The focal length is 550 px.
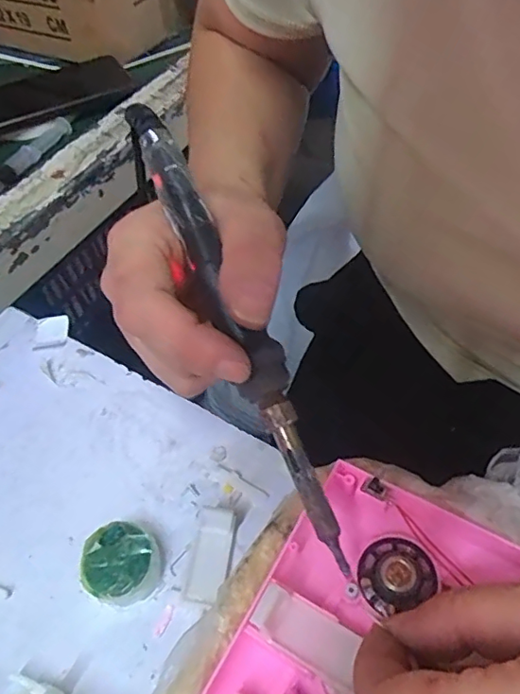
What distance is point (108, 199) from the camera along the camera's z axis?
1.489 ft

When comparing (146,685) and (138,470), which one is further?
(138,470)

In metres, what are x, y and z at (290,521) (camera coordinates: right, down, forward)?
(0.012, 0.068, 0.213)

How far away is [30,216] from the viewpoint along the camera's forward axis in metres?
0.397

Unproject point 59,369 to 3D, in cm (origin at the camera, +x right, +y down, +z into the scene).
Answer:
(-11.8, 1.3, 32.0)

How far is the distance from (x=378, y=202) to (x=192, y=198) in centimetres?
8.8

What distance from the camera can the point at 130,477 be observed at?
10.87 inches

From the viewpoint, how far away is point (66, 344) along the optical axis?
33.1cm

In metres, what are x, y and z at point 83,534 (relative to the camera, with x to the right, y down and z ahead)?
(-0.084, 0.090, 0.261)

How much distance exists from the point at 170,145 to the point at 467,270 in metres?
0.134

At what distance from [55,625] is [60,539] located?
0.124 feet

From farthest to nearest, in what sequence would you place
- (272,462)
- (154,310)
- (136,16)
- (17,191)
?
(136,16) → (17,191) → (272,462) → (154,310)

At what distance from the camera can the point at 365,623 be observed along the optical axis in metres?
0.198

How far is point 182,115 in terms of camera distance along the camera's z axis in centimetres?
49.6

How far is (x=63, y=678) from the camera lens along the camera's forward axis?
0.224 m

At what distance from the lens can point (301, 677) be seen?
0.621 feet

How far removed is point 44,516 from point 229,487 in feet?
0.301

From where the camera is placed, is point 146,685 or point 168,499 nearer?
point 146,685

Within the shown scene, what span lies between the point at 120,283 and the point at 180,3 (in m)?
0.528

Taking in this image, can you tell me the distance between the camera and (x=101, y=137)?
1.487 feet

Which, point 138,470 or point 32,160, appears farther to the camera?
point 32,160

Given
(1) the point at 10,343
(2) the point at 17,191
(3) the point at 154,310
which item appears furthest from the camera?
(2) the point at 17,191
